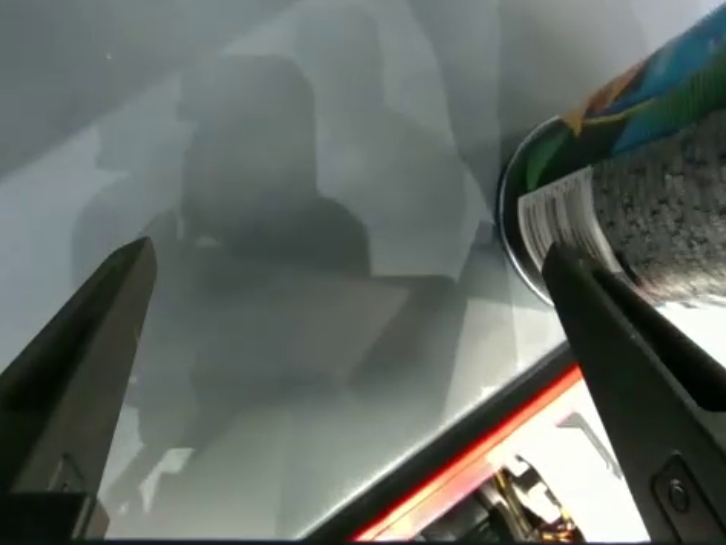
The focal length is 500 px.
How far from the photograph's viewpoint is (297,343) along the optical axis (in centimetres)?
15.0

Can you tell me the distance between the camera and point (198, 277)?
0.149 metres

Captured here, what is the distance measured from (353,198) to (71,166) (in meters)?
0.088

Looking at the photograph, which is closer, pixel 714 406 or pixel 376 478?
pixel 714 406

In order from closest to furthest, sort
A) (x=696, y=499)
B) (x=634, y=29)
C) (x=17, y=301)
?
(x=696, y=499) < (x=17, y=301) < (x=634, y=29)

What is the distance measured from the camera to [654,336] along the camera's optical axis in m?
0.099

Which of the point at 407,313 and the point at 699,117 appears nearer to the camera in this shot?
the point at 699,117

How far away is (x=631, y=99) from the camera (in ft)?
0.374

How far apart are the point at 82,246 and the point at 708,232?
155mm

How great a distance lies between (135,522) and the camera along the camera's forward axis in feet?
0.451

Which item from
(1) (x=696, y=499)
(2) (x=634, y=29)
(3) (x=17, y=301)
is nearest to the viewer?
(1) (x=696, y=499)

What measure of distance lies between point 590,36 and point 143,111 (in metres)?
0.149

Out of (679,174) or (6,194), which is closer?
(679,174)

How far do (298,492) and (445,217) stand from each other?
0.309 feet

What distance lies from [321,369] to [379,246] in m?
0.042

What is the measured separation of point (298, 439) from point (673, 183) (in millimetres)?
111

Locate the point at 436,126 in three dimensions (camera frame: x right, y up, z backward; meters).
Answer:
(0.023, 0.047, -0.165)

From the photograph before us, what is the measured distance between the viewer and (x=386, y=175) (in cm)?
16.1

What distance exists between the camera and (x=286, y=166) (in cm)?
15.7

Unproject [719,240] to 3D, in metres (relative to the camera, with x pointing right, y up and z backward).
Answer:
(0.063, 0.006, -0.096)

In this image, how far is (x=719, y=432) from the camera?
78mm

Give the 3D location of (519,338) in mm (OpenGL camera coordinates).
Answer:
(48, -20, -160)

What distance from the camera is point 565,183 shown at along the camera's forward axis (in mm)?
132
